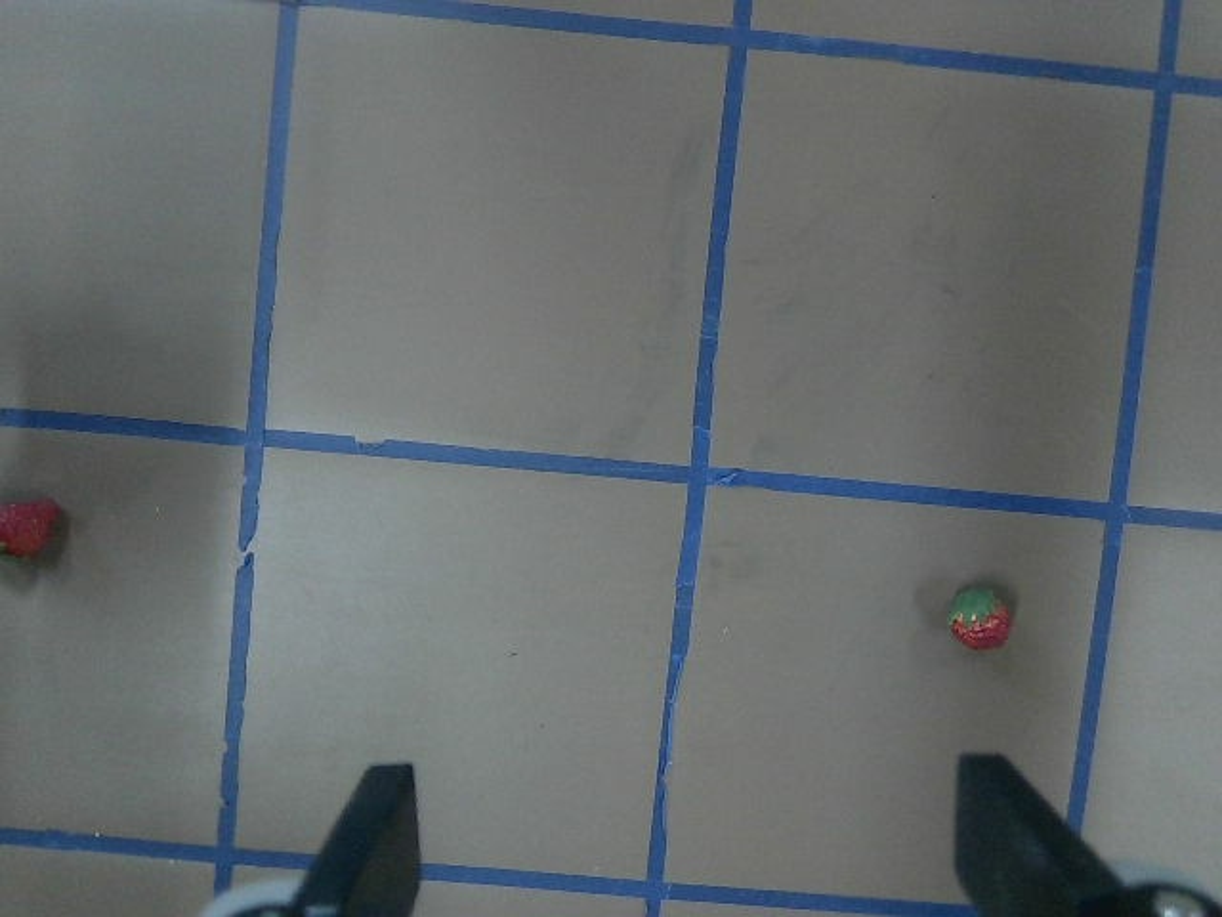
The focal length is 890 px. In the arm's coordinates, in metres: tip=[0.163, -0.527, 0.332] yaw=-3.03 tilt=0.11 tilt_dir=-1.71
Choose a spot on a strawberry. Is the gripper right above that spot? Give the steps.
Strawberry: at (27, 524)
Spot straight below the gripper: (626, 568)
Error right in the image ≈ -0.313 m
Error up in the image ≈ 0.032 m
Image right, in the arm's axes = (cos(yaw), sin(yaw)) = (cos(-3.03), sin(-3.03)) = (-0.994, -0.111)
Image up, in the arm's axes = (-sin(yaw), cos(yaw)) = (0.111, -0.994)
Move = error right × image right + error up × image up = -0.313 × (-0.994, -0.111) + 0.032 × (0.111, -0.994) = (0.315, 0.003) m
Target = tip + move = (0.163, -0.527) + (0.315, 0.003) = (0.478, -0.524) m
Distance to move = √(0.315² + 0.003²) = 0.315 m
Lined up (within 0.02 m)? 0.315 ≥ 0.02, so no
